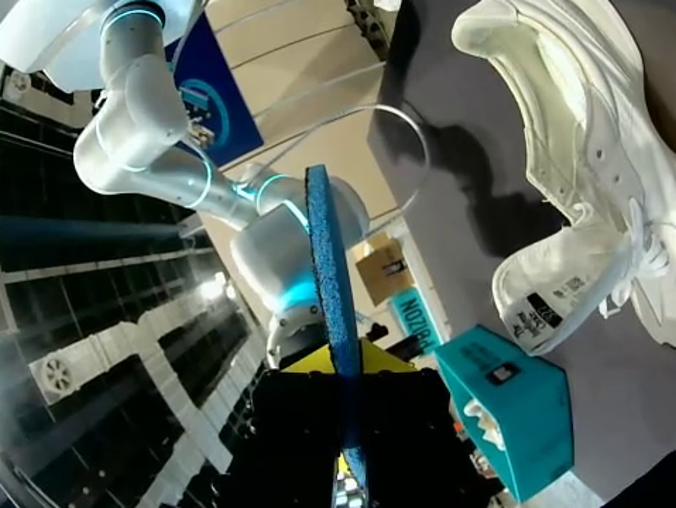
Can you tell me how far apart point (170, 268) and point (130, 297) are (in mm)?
1402

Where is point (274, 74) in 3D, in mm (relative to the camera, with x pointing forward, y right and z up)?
(2002, -519, 1399)

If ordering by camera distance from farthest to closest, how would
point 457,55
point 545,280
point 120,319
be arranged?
point 120,319 → point 457,55 → point 545,280

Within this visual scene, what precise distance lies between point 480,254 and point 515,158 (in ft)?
0.869

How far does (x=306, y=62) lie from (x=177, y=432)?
6.010m

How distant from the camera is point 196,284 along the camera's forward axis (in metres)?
6.411

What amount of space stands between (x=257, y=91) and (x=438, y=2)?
2.120 m

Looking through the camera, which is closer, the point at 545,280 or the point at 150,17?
the point at 545,280

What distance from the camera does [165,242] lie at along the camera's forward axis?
5.750m

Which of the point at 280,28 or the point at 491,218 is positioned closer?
the point at 491,218

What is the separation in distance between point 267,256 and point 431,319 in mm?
1462

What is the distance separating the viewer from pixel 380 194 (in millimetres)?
2164

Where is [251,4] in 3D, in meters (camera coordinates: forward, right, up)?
(1.851, -0.797, 2.145)

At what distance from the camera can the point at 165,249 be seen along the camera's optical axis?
5.808 meters

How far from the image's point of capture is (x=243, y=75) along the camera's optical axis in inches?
77.72

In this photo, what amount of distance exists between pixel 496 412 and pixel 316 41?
2.605m

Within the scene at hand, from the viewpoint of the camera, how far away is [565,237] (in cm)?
14.1

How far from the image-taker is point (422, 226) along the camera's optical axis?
2.741 feet

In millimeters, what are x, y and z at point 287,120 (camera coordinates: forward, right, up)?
(2022, -384, 974)

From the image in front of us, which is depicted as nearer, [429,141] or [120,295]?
[429,141]

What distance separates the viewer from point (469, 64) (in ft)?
0.951

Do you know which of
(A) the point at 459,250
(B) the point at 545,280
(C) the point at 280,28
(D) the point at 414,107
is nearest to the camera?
(B) the point at 545,280

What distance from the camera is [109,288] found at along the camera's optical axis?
4098 mm
